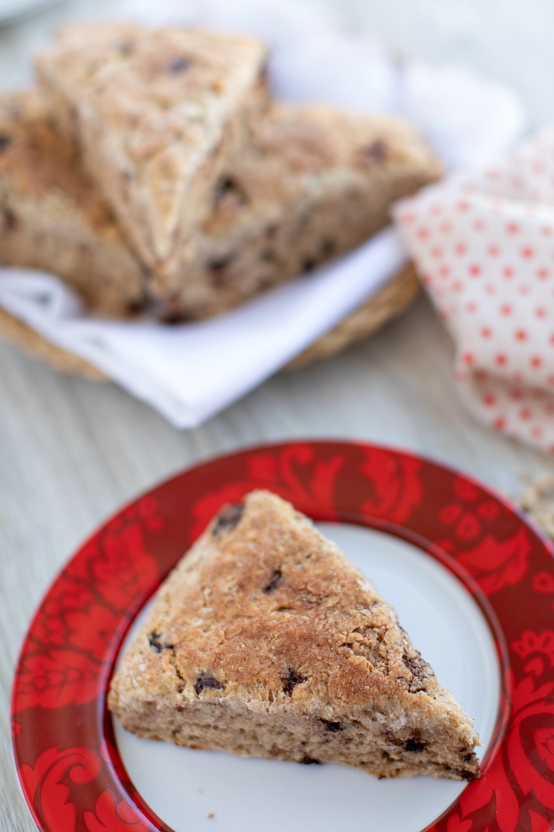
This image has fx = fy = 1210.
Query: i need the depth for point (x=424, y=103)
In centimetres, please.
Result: Approx. 52.5 cm.
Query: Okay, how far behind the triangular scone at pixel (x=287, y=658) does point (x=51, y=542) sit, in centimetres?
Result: Approx. 8.3 cm.
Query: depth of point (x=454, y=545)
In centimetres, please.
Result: Approx. 39.0 cm.
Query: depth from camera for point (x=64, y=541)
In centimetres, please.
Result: Approx. 43.3 cm.
